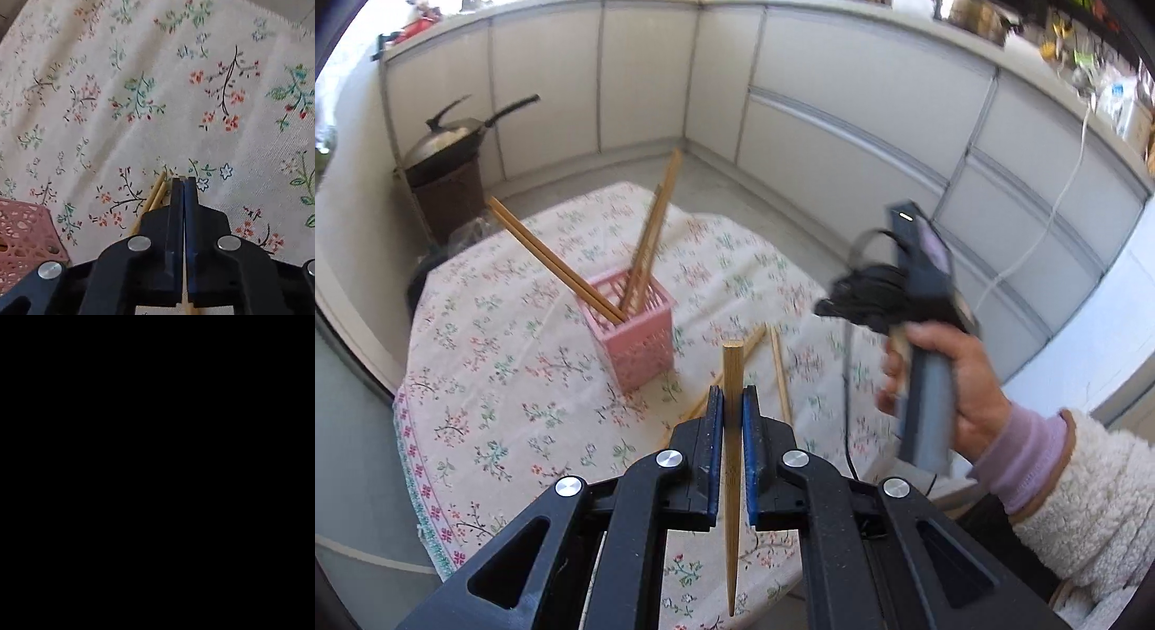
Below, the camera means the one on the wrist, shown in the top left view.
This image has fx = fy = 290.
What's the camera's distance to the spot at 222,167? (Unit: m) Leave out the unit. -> 0.180
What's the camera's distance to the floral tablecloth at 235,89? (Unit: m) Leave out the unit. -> 0.184
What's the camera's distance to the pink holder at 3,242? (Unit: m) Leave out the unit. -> 0.201
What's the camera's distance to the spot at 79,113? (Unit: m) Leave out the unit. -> 0.269
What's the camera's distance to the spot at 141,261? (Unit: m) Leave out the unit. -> 0.078
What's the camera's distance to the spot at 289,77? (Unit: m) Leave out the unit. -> 0.161
